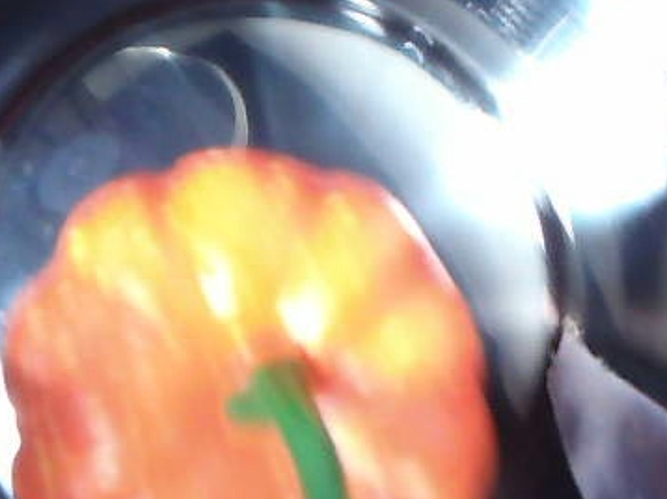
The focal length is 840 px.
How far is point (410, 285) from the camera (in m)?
0.111
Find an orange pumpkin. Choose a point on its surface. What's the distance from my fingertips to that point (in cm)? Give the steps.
Where the fingertips would meet: pixel (260, 349), depth ≈ 13.4 cm
Orange pumpkin: pixel (218, 283), depth ≈ 10.7 cm
Forward = object depth − fingertip depth = 10.7 − 13.4 = -2.7 cm
Right of the fingertips ≈ -0.5 cm
Down from the fingertips ≈ -1.4 cm
Total distance = √(forward² + right² + down²) = √((-2.7)² + (-0.5)² + (-1.4)²) = 3.1 cm
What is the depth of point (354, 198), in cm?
11.6
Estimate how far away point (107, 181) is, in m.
0.147
